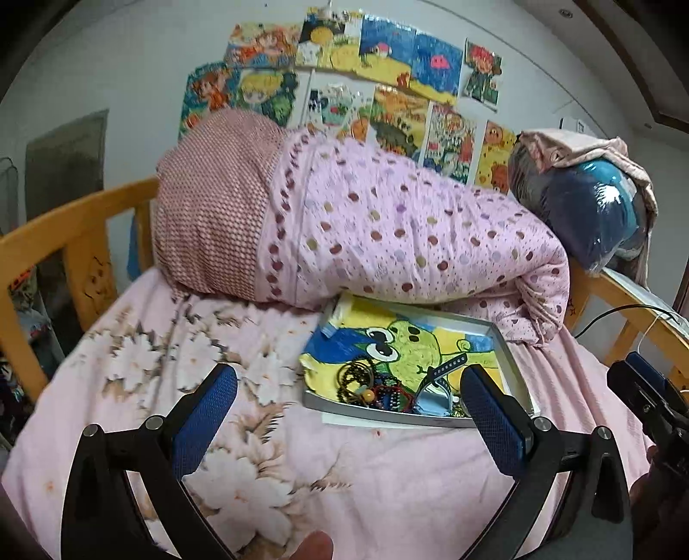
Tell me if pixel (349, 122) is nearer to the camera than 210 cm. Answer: yes
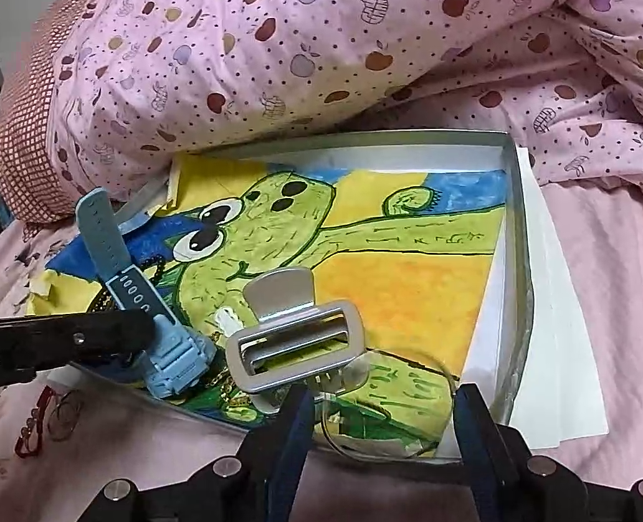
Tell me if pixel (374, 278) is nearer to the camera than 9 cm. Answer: no
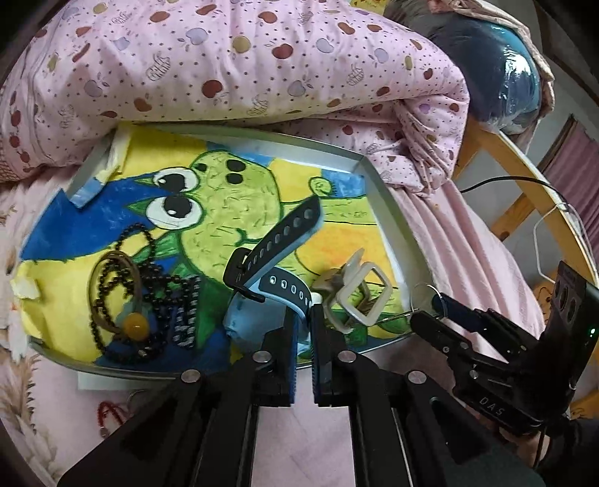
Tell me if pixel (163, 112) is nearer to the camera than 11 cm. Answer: no
